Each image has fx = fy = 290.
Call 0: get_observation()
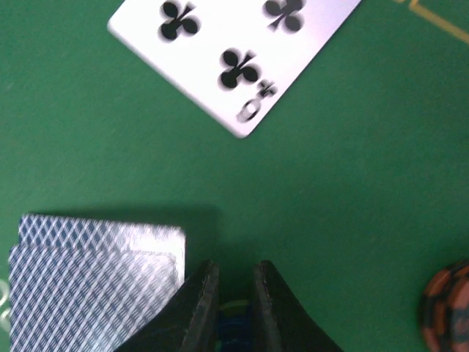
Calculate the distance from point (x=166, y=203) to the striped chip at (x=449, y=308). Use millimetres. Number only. 97
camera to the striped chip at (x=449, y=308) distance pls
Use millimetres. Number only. 89
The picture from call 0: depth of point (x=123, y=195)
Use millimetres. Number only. 99
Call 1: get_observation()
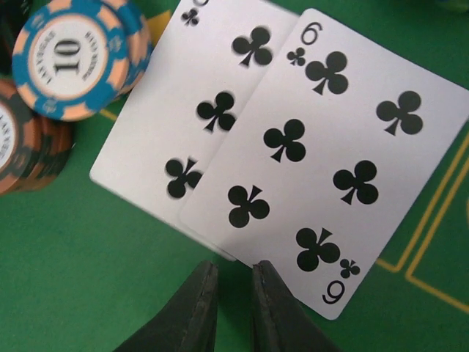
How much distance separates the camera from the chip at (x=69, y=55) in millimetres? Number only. 91
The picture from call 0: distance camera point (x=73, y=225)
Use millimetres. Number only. 96
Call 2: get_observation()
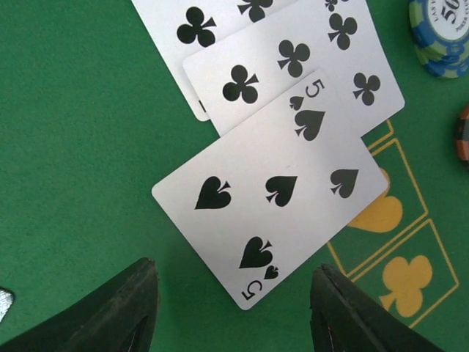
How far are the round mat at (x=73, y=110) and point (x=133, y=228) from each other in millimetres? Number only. 45
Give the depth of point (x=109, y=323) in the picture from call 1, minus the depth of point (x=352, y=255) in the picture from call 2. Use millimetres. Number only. -27
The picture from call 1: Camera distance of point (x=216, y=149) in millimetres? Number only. 100
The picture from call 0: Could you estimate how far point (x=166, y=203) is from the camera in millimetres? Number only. 99
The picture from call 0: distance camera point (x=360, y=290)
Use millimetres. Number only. 98
